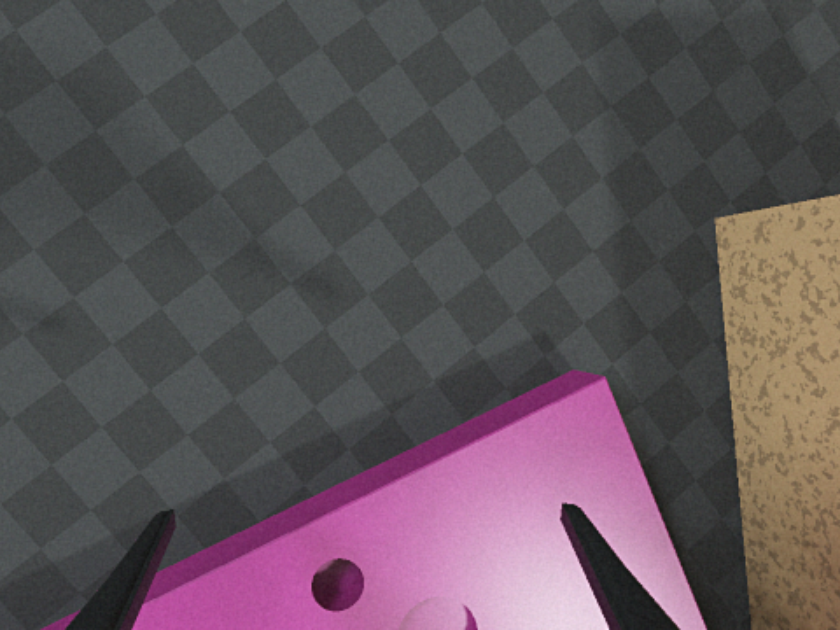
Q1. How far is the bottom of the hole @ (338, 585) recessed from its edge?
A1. about 1.1 centimeters

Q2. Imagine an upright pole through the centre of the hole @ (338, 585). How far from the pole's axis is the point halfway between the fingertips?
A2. about 3.2 centimeters

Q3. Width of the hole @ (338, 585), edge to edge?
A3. about 1.4 centimeters

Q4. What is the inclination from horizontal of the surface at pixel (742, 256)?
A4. about 90 deg

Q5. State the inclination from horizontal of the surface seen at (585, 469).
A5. about 0 deg

